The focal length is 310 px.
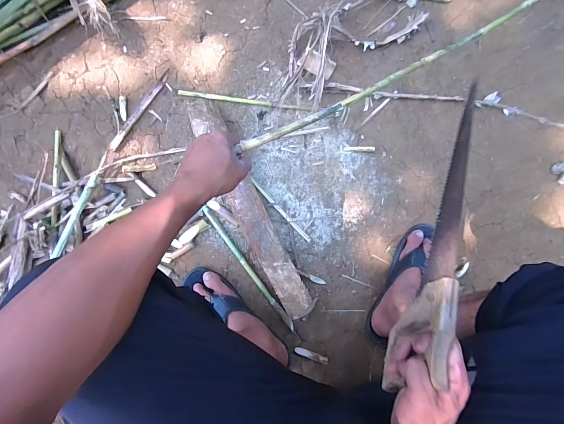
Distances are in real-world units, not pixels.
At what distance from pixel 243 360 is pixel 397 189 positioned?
0.51 metres

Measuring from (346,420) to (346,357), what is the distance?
0.28 metres

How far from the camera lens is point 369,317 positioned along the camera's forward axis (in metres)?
0.67

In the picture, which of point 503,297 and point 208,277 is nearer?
point 503,297

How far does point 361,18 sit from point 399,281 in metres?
0.63

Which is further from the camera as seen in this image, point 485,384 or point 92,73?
point 92,73

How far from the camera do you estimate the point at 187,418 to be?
347 mm

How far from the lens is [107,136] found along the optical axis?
2.261ft

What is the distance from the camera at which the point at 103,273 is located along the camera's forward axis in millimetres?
251

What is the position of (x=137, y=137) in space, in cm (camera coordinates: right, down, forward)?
(-32.6, -16.7, 69.1)

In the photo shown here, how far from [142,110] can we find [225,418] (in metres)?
0.63

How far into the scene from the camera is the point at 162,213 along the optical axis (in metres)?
0.30

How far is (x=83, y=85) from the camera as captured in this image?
27.13 inches

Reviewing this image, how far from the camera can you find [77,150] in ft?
2.22

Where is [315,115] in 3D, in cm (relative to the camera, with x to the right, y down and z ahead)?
(5.0, -14.3, 45.9)

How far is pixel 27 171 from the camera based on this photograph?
66.6cm

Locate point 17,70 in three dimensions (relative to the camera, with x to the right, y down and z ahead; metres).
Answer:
(-0.588, -0.314, 0.683)

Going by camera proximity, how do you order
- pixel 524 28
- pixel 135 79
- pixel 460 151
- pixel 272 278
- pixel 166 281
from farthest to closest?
pixel 524 28
pixel 135 79
pixel 272 278
pixel 460 151
pixel 166 281

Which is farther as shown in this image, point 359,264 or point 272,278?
point 359,264

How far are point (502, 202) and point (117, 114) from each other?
0.92 meters

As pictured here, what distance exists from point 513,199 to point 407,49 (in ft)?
1.46

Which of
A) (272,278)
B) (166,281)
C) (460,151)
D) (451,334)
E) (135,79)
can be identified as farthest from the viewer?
(135,79)

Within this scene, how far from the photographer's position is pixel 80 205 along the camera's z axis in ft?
2.07
